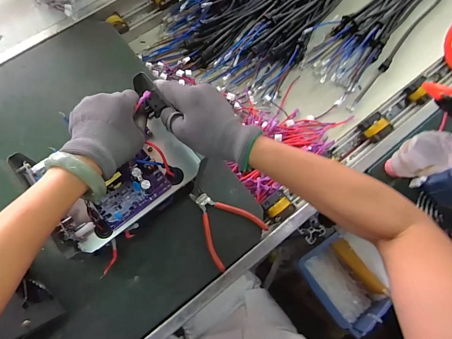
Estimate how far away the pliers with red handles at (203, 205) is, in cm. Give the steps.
Endpoints: (189, 196), (268, 228)
Real size ≈ 15.3 cm
Size in pixels = √((268 − 189)² + (228 − 196)²) = 85 px
Focal length ≈ 290 px
Distance = focal length × real size ÷ size in pixels = 290 × 15.3 ÷ 85 = 52.2 cm
